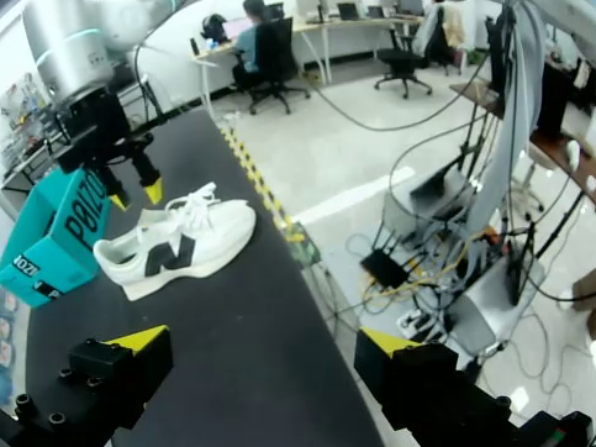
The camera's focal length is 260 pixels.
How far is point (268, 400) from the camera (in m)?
0.288
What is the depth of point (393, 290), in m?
0.947
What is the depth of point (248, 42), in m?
1.868
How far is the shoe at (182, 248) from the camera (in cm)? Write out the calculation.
Physical span ~ 12.3 cm
Edge pixels: (162, 212), (198, 277)
Apparent span = sqrt((198 - 162)**2 + (277 - 212)**2) = 74 px
Distance = focal length * physical span / apparent span = 260 * 12.3 / 74 = 43.2 cm
